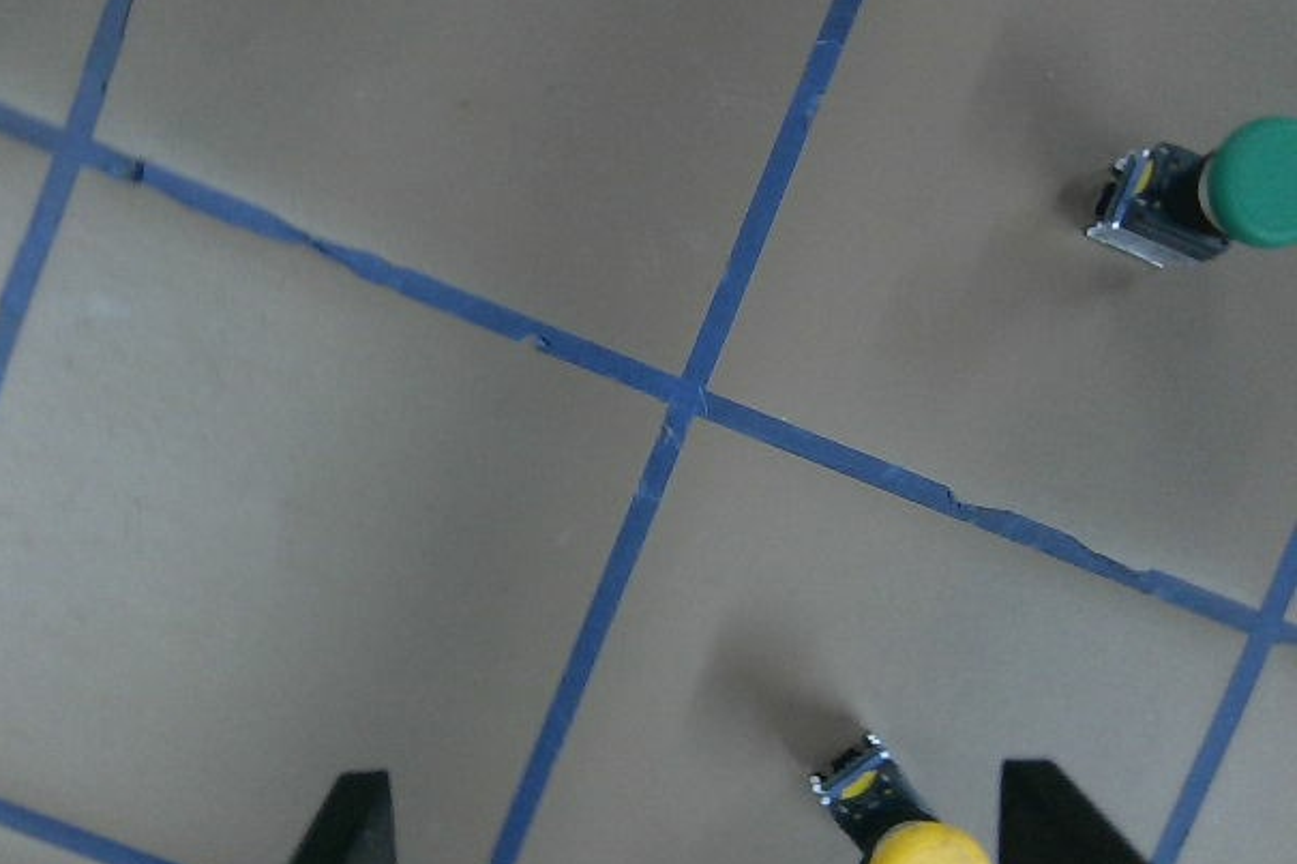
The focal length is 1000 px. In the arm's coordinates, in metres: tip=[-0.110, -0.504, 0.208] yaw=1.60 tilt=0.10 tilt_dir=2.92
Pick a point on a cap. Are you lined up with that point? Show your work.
Cap: at (1250, 170)
Going straight down, the gripper lands at: (636, 574)
Offset right in the image ≈ 0.178 m
Offset up in the image ≈ 0.127 m
Image right, in the arm's axes = (cos(yaw), sin(yaw)) = (cos(1.60), sin(1.60)) = (-0.029, 1.000)
Image up, in the arm's axes = (-sin(yaw), cos(yaw)) = (-1.000, -0.029)
Move = offset right × image right + offset up × image up = 0.178 × (-0.029, 1.000) + 0.127 × (-1.000, -0.029) = (-0.132, 0.174) m
Goal = tip + move = (-0.110, -0.504) + (-0.132, 0.174) = (-0.242, -0.330) m
Length of the move = √((-0.132)² + 0.174²) = 0.218 m
Lined up (within 0.02 m)? 0.218 ≥ 0.02, so no
